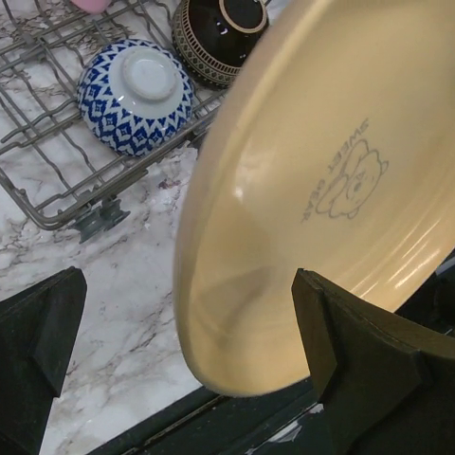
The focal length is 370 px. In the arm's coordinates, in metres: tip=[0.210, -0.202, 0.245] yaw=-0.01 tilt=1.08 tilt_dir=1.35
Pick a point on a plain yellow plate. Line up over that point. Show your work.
Plain yellow plate: at (352, 155)
Going straight down, the gripper lands at: (188, 279)
Error right in the image ~ 0.055 m
Error up in the image ~ 0.047 m
Image right, in the arm's axes = (cos(yaw), sin(yaw)) = (cos(-0.01), sin(-0.01)) = (1.000, -0.010)
Image up, in the arm's axes = (-sin(yaw), cos(yaw)) = (0.010, 1.000)
Move = error right * image right + error up * image up = 0.055 * (1.000, -0.010) + 0.047 * (0.010, 1.000) = (0.055, 0.046) m
Target = tip + move = (0.210, -0.202) + (0.055, 0.046) = (0.265, -0.156) m
Distance to move = sqrt(0.055**2 + 0.046**2) = 0.072 m
Already lined up (within 0.02 m)? 0.072 >= 0.02, so no
